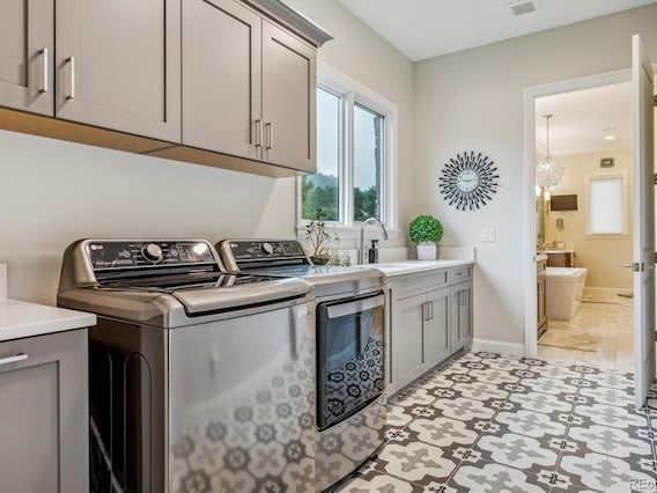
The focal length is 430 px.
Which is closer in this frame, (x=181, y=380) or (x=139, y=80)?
(x=181, y=380)

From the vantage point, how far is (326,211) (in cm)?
316

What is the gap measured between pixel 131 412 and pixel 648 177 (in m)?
3.21

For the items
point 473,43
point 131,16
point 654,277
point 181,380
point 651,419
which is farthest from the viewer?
point 473,43

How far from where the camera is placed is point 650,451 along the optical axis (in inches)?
81.8

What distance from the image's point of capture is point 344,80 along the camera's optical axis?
3.18 meters

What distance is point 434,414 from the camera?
8.33 feet

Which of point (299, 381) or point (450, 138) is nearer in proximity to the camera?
point (299, 381)

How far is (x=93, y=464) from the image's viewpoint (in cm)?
134

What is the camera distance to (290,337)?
1534mm

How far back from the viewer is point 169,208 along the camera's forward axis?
2.00 metres

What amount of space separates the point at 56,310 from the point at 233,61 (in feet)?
4.11

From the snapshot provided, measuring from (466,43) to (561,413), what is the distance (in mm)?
3140

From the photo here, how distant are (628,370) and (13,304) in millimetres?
3961

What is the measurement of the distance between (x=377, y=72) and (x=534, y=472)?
10.2ft

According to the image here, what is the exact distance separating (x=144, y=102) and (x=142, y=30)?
252 millimetres

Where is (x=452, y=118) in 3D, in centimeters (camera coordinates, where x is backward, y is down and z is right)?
(-410, -123, 119)

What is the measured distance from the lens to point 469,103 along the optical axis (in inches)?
158

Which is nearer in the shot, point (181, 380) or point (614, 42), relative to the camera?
point (181, 380)

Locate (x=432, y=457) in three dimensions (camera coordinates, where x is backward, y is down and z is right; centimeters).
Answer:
(-206, 102, 50)

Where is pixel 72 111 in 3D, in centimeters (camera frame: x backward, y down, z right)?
(-134, -42, -79)

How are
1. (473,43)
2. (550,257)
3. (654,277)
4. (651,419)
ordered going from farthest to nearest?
(550,257) > (473,43) > (654,277) > (651,419)

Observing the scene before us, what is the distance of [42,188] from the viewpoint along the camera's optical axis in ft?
5.15
